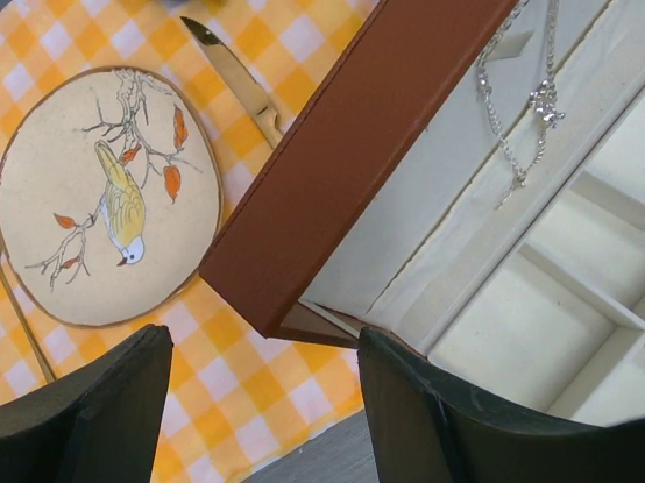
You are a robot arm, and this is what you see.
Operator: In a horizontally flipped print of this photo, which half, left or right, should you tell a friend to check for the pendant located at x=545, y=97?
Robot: left
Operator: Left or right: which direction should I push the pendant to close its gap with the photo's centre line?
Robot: left
